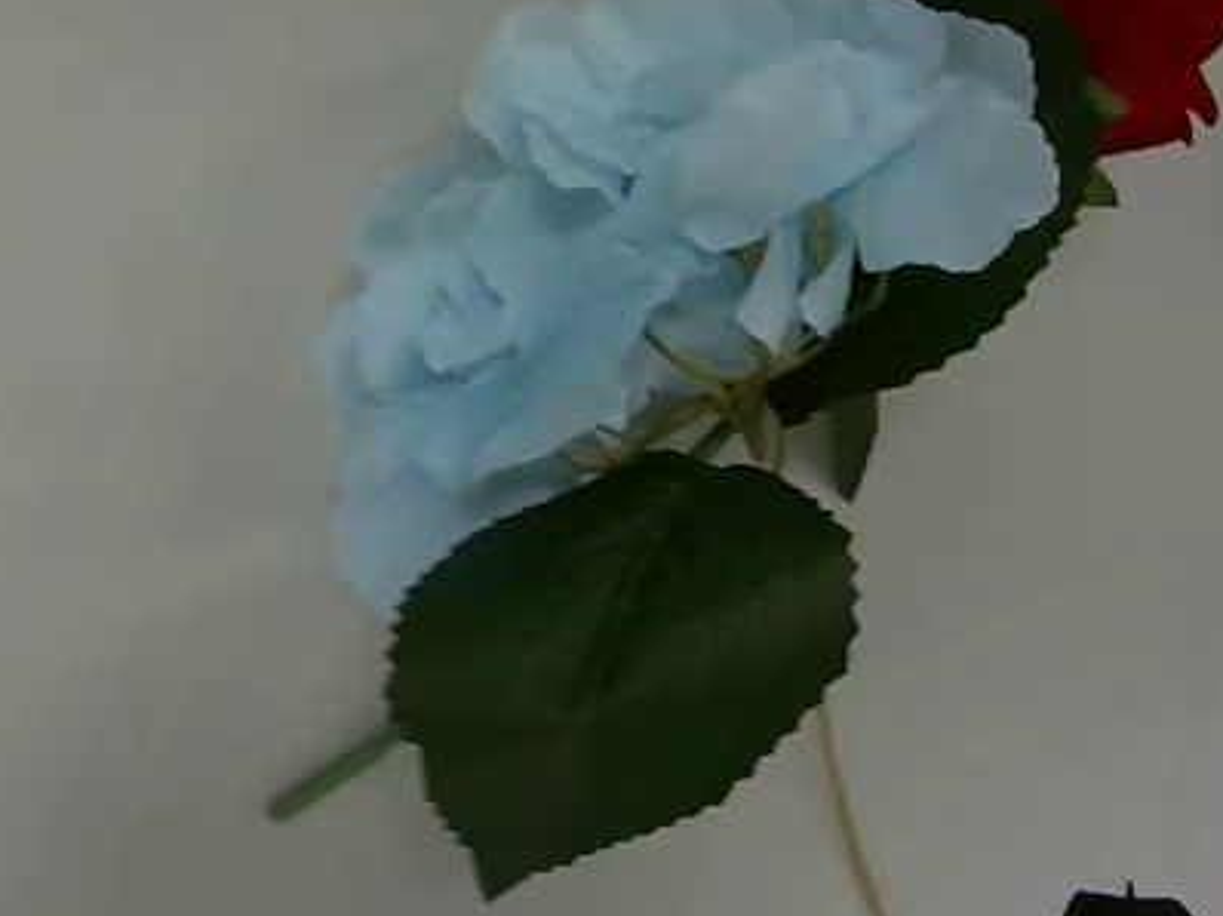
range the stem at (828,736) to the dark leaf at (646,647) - 13.7 cm
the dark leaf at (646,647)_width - 8.8 cm
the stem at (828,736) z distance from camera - 33.3 cm
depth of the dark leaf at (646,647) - 22.4 cm
